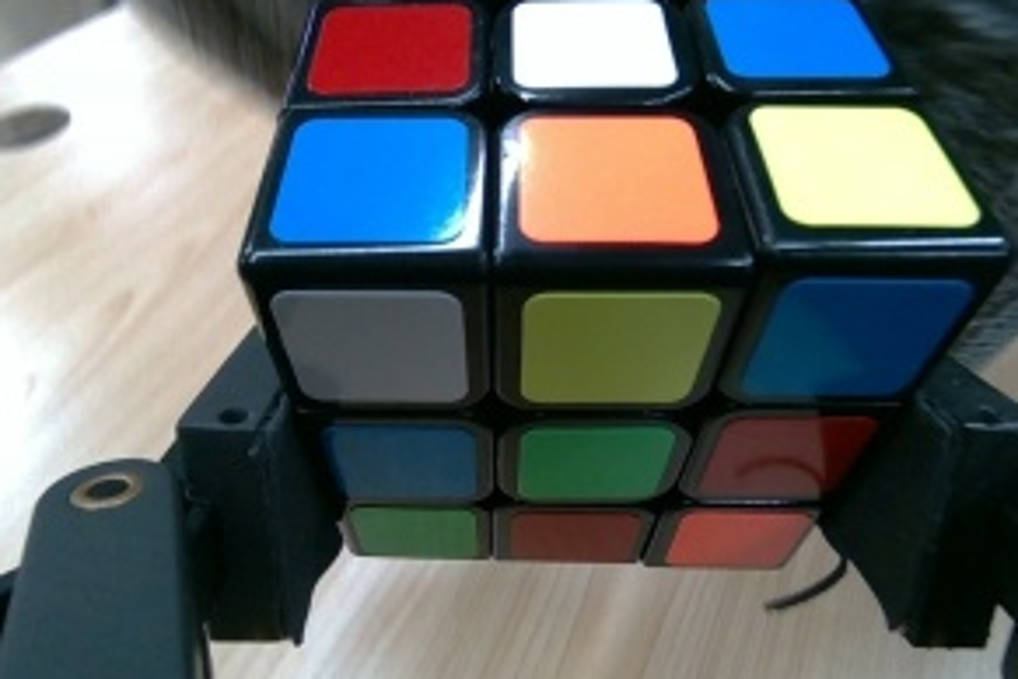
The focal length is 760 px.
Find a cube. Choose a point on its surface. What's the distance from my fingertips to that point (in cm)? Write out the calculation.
Where the fingertips would meet: pixel (553, 382), depth ~ 11.4 cm
Cube: pixel (362, 264), depth ~ 6.4 cm
Ahead = object depth - fingertip depth = 6.4 - 11.4 = -5.0 cm
Right of the fingertips ~ -2.0 cm
Down from the fingertips ~ -1.3 cm
Straight-line distance = sqrt(ahead**2 + right**2 + down**2) = sqrt((-5.0)**2 + (-2.0)**2 + (-1.3)**2) = 5.5 cm
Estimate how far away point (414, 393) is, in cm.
7.7
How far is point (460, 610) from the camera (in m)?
0.204
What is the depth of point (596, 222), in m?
0.065
